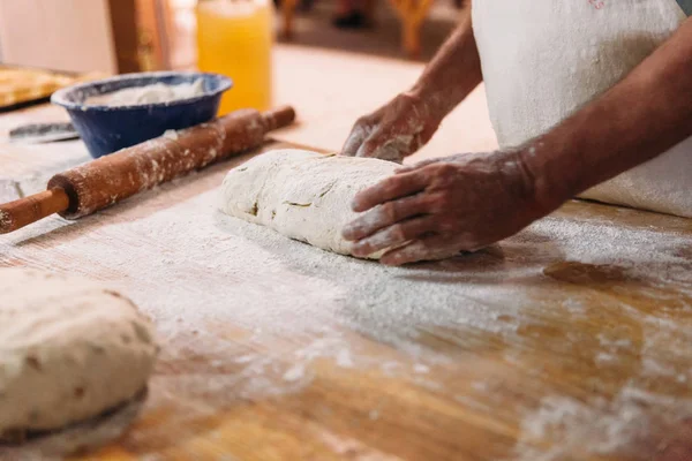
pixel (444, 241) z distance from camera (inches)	46.6
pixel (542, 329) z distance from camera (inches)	44.6
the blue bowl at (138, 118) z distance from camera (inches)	59.6
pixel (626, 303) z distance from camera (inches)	46.1
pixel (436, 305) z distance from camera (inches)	46.1
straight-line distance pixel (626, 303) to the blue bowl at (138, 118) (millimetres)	736
